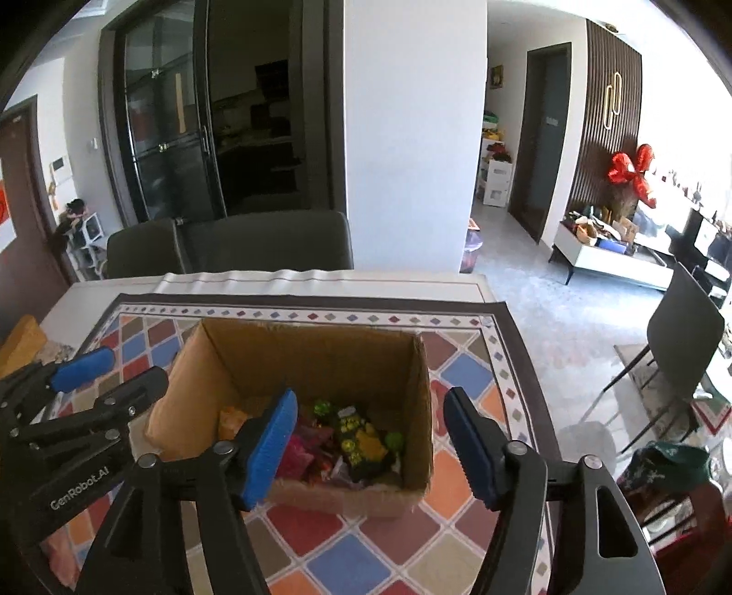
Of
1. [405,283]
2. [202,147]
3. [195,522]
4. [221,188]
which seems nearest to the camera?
[195,522]

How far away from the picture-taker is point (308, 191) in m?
1.44

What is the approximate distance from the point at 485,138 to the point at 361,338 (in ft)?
12.02

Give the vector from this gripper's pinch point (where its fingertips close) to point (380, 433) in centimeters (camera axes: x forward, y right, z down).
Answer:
(18.4, 1.2, 10.2)

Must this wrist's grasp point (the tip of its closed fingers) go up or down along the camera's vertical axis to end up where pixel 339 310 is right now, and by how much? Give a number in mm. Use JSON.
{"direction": "up", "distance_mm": 46}

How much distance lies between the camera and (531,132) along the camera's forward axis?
7.541ft

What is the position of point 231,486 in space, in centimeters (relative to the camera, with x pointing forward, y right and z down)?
(6.3, -4.0, 4.9)

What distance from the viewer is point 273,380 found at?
32.1 cm

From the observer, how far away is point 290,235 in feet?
2.01

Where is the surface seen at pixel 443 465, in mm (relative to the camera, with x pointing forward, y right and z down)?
(298, 88, 180)

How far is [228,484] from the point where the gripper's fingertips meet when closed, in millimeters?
79

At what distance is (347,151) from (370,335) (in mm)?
1103

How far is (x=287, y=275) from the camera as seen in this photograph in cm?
59.4

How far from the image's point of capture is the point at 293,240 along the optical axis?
0.61 meters

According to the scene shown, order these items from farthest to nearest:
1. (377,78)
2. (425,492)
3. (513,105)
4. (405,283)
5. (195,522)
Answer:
(513,105) > (377,78) > (405,283) > (195,522) > (425,492)

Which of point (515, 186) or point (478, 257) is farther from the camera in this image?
point (515, 186)

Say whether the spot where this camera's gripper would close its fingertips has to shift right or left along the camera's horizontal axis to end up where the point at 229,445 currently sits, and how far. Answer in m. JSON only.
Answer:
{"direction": "left", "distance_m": 0.048}

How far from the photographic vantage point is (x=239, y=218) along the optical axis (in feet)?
1.98

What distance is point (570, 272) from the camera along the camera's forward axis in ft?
5.90

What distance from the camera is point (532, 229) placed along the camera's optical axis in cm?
256.0

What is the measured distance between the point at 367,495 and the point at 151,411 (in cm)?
19.1

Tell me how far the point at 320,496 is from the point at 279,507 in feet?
0.45

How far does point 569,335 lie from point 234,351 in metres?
1.84

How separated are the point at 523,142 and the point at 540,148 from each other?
24.4 centimetres

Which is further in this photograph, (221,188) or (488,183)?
(488,183)

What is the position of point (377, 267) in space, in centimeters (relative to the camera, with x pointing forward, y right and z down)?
(148.2, 3.7, -25.4)

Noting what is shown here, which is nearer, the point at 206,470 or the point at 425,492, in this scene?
the point at 206,470
